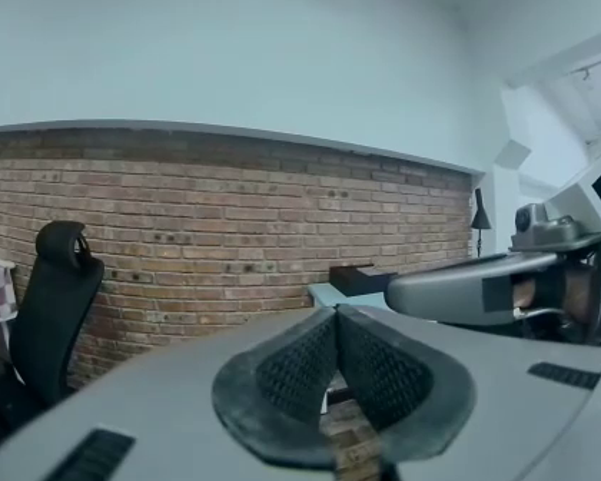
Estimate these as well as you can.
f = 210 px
how far away is pixel (454, 153) from the camera in this shot
(Unit: cm)
Answer: It's 105.9 cm away.
What is the Euclidean distance between pixel (427, 7) and pixel (173, 60) in cm?
Answer: 189.6 cm or so.
Please tell me the depth of pixel (168, 60) as seen from the camera. (Unit: cm)
Answer: Maybe 67.8 cm.
How far is pixel (334, 161) from where the picture was taken in cm?
Answer: Pixel (334, 161) sits about 103.2 cm away.
I want to know how far pixel (173, 60) is from the camera. (Unit: cm)
Answer: Roughly 68.5 cm.
distance camera pixel (424, 93)
(Unit: cm)
Answer: Around 97.1 cm.
